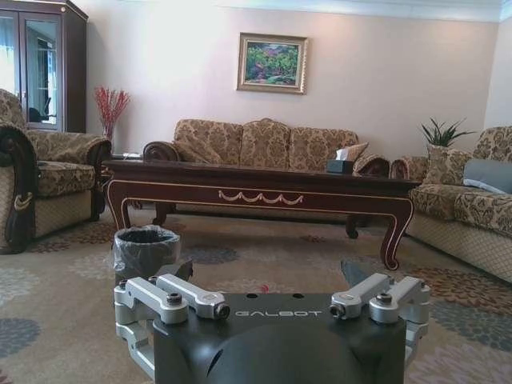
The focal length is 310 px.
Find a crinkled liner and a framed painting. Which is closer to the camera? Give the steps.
Crinkled liner: at (145, 248), depth ≈ 106.0 cm
Framed painting: at (273, 60), depth ≈ 361.2 cm
Compare the depths: 106.0 < 361.2
Closer: crinkled liner
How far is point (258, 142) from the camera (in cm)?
341.9
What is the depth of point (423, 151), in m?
3.60
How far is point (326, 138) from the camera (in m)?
3.40
